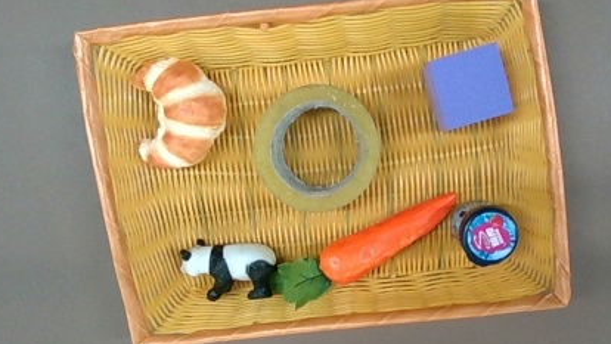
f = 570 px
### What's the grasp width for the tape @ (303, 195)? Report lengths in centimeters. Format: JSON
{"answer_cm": 10.9}

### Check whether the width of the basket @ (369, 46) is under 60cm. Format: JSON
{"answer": true}

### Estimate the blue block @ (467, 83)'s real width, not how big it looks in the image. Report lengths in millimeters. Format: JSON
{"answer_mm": 65}

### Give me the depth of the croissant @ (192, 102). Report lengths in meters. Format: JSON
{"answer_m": 0.496}

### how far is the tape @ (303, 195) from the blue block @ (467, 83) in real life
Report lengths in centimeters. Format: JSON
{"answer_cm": 17.1}

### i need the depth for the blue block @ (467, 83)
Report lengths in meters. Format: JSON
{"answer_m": 0.482}

